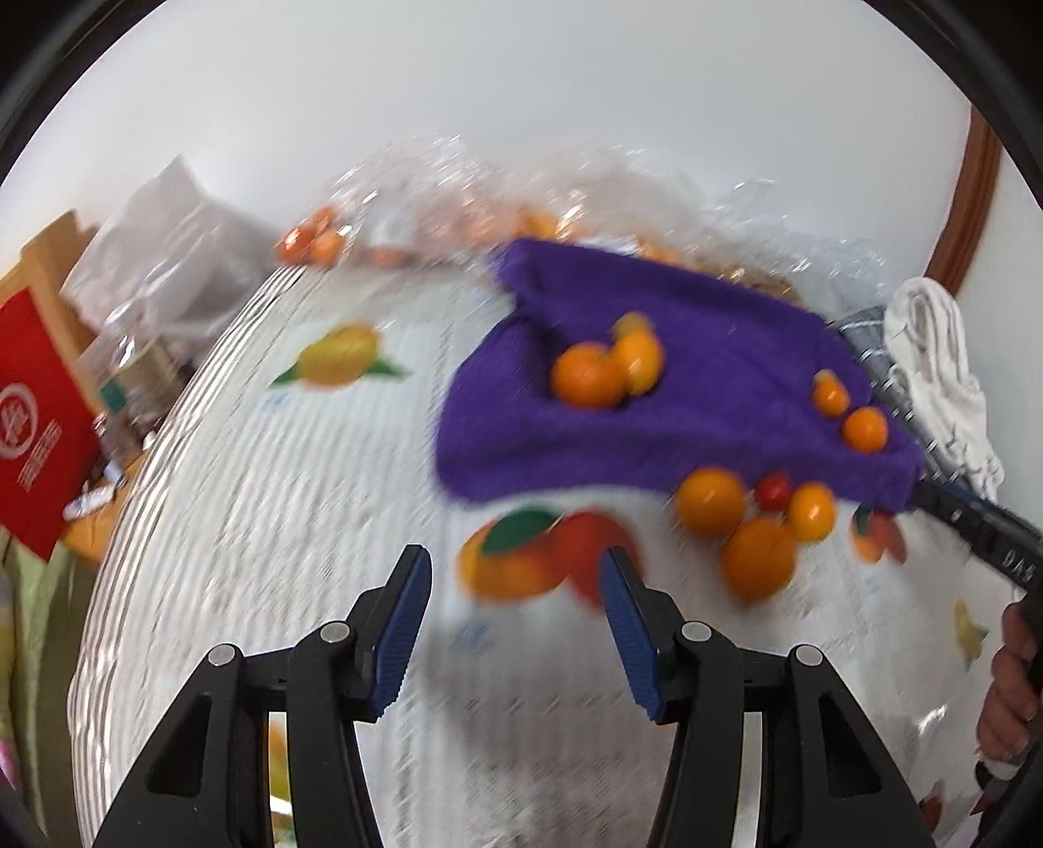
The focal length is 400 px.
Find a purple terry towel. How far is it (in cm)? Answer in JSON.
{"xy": [729, 402], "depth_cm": 24.7}
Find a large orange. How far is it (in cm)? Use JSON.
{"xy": [588, 378], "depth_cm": 20.0}
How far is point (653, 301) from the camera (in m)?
0.315
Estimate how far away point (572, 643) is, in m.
0.146
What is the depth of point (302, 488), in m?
0.173
